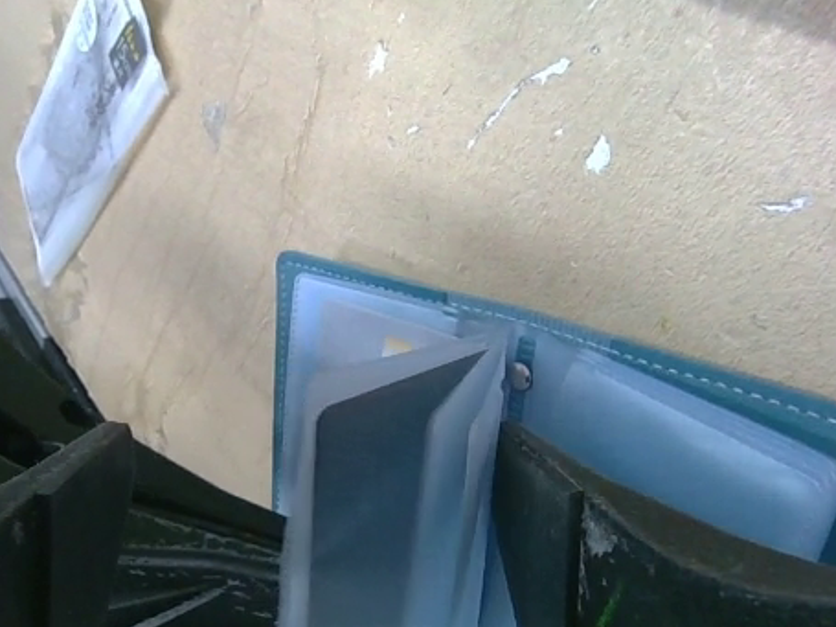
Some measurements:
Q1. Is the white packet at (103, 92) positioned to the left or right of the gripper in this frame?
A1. left

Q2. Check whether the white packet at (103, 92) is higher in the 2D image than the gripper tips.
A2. yes

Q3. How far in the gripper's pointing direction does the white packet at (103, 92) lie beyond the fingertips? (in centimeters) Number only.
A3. 20.4

